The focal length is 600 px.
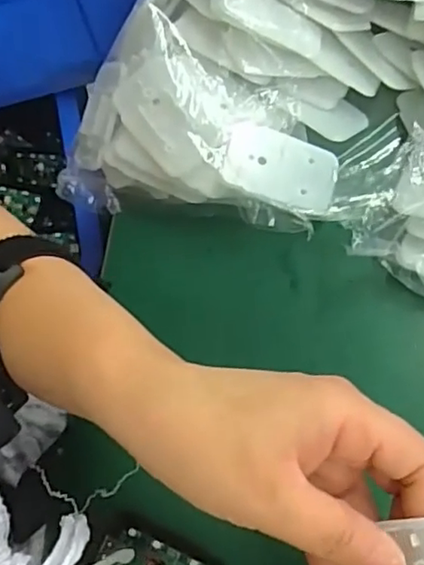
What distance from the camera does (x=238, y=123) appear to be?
0.35m

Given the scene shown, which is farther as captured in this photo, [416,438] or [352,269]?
[352,269]

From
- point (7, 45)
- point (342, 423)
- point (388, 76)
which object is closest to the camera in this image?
point (342, 423)

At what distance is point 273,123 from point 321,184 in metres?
0.05

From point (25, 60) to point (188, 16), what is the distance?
0.657 ft

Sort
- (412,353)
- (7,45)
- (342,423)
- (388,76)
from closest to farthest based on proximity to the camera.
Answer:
(342,423)
(412,353)
(388,76)
(7,45)

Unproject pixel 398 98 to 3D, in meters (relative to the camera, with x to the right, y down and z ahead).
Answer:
(0.119, -0.117, 0.373)

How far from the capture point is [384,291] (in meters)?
0.35

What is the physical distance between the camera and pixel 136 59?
1.236 ft

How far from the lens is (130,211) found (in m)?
0.39

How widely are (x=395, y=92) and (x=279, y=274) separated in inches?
5.51

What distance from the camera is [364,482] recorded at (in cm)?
23.2

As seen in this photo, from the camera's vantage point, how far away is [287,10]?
14.37 inches

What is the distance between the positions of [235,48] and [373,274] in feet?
0.53

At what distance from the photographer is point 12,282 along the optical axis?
269 millimetres

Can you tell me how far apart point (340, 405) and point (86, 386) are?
0.300 ft

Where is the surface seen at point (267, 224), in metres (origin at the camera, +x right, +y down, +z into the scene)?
(0.032, -0.034, 0.347)

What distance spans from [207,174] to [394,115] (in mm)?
129

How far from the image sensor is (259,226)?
1.144 feet

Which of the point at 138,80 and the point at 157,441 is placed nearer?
the point at 157,441

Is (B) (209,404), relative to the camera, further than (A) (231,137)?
No

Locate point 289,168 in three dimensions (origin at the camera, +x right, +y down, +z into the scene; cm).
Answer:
(4.6, -6.8, 35.5)

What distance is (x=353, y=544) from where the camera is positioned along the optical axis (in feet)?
0.66
